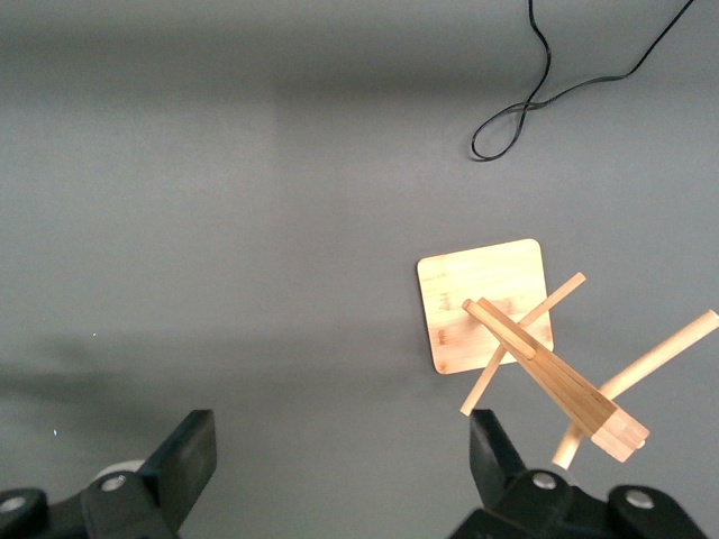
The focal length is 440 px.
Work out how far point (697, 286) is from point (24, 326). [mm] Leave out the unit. 926
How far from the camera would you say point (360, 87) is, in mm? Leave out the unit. 554
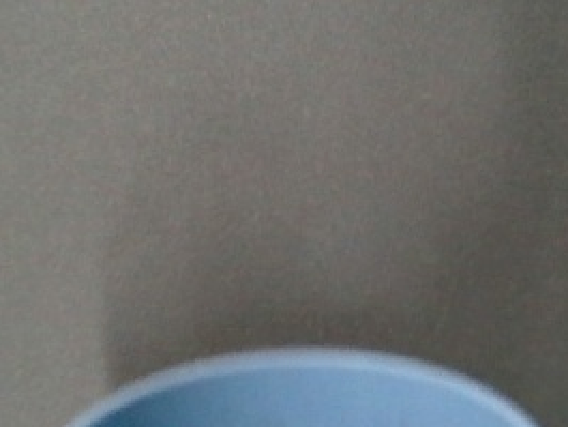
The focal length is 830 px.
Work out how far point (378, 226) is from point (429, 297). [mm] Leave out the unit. 18
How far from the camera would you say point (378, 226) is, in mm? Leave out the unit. 174
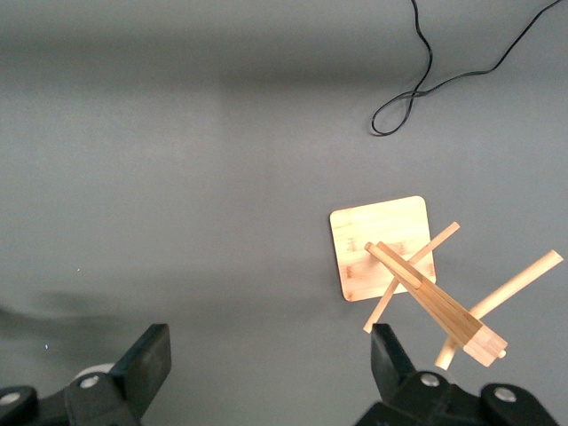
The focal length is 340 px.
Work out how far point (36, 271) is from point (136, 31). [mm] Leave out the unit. 455
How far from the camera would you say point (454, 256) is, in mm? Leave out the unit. 597
